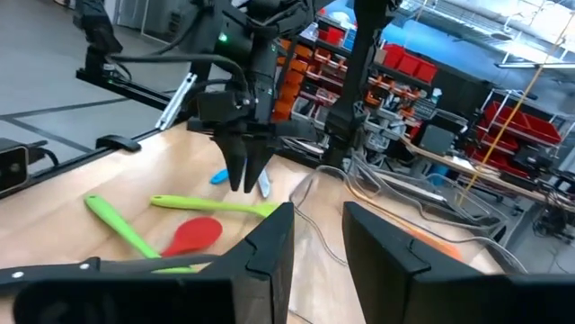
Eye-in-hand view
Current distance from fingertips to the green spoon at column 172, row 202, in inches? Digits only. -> 11.8
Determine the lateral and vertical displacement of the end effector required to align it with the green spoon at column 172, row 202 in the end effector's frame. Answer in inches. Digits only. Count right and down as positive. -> [-6.2, 4.6]
